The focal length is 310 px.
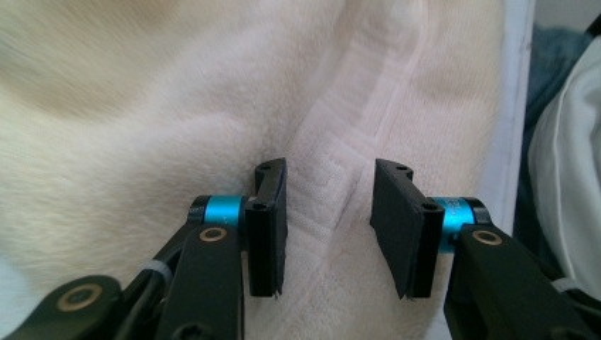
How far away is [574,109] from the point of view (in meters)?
0.23

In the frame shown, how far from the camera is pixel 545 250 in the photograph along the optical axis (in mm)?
194

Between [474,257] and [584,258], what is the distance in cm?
17.7

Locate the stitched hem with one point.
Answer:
(333, 176)

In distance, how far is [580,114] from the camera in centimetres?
22.6

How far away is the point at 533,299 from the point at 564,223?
0.610 ft

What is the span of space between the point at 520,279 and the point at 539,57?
288mm

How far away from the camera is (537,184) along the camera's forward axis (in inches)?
8.28

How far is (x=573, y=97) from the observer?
0.774 feet

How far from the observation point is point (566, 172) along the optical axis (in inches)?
7.98

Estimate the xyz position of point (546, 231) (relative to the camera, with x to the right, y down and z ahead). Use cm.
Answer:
(15.8, 4.0, 19.6)

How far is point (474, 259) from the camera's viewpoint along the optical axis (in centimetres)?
6.2

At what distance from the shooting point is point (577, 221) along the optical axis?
186mm

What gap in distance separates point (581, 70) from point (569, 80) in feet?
0.05

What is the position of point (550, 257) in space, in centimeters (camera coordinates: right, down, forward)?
(15.6, 5.4, 19.0)
